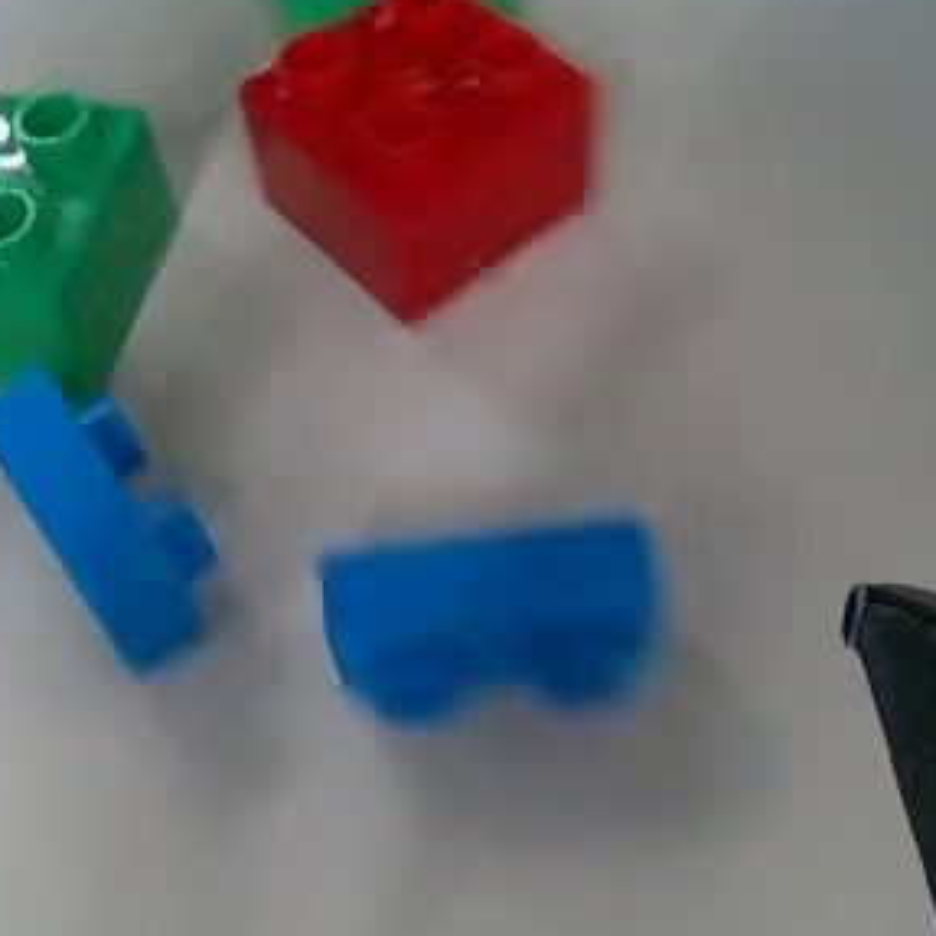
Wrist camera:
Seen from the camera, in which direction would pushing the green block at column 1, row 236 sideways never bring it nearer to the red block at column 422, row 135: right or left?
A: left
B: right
A
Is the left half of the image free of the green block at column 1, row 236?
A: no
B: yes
A
